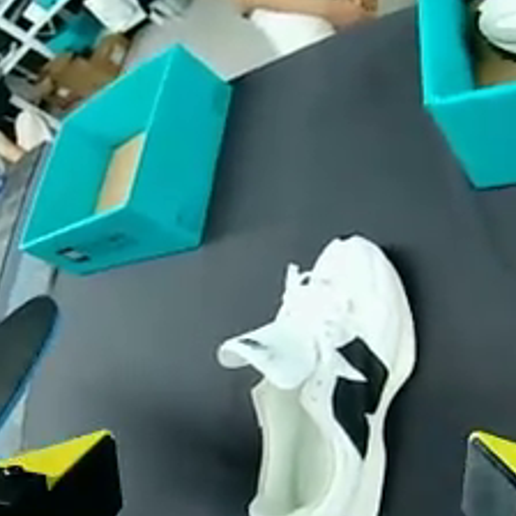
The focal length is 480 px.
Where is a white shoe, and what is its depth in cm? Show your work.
Location: (337, 353)
Edge pixels: (253, 402), (412, 371)
Apparent size = sqrt((412 - 253)^2 + (402 - 371)^2) = 162 px
Actual size: about 14.9 cm
Depth = focal length * actual size / apparent size = 480 * 14.9 / 162 = 44.1 cm
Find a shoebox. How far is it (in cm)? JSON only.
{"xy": [148, 148], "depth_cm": 62.5}
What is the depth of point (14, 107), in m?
3.146
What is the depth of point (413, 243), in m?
0.487
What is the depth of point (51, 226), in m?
0.859
